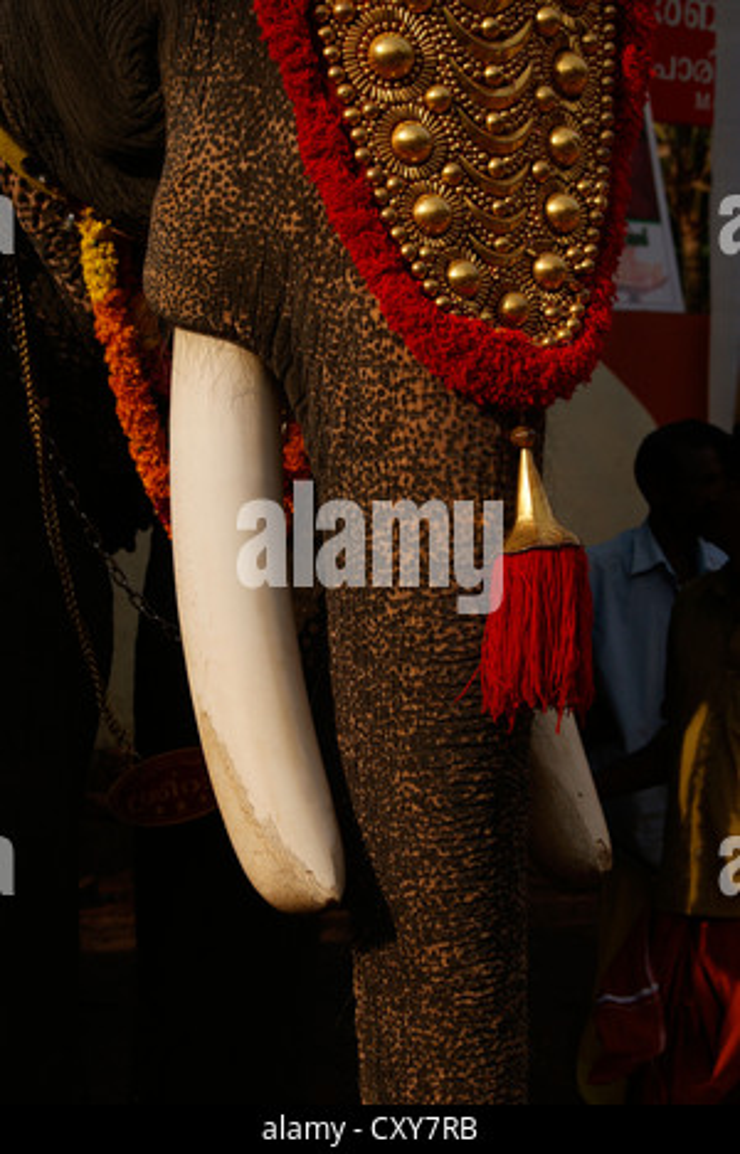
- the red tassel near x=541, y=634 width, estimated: 0.11 metres.
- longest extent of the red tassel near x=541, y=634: 0.19 metres.
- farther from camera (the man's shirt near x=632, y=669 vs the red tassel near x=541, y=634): The man's shirt.
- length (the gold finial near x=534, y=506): 0.13 metres.
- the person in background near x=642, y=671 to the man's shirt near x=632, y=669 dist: 0.02 metres.
